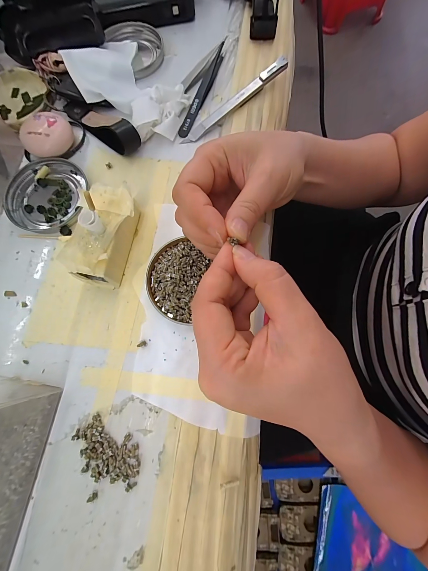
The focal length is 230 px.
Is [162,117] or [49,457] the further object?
[162,117]

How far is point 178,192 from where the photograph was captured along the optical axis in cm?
14.5

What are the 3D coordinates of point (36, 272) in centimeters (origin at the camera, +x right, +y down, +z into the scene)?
(-16.5, -1.2, 21.5)

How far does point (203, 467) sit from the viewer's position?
0.551 feet

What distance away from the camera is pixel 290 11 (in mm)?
300

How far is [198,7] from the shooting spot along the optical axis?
0.31 m

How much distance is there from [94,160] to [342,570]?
2.253ft

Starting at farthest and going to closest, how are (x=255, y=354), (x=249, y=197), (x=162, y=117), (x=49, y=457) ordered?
(x=162, y=117)
(x=49, y=457)
(x=249, y=197)
(x=255, y=354)

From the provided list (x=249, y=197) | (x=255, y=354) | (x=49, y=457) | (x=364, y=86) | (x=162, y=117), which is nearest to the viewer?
(x=255, y=354)

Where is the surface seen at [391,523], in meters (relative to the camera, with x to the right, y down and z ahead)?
(0.147, 0.197, 0.192)

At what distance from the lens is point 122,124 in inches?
8.80

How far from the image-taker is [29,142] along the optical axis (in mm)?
226

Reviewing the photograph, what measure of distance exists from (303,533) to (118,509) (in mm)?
393

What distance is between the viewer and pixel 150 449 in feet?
0.58

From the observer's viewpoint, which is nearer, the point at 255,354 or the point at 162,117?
the point at 255,354

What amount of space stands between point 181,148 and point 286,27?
217mm

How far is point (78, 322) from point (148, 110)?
218 mm

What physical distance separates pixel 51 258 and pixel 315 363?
237mm

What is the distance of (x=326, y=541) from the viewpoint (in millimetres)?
384

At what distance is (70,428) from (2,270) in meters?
0.16

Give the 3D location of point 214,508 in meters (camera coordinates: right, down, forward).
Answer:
(0.001, 0.155, 0.161)

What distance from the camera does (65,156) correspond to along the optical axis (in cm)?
23.8

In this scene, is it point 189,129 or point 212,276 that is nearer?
point 212,276
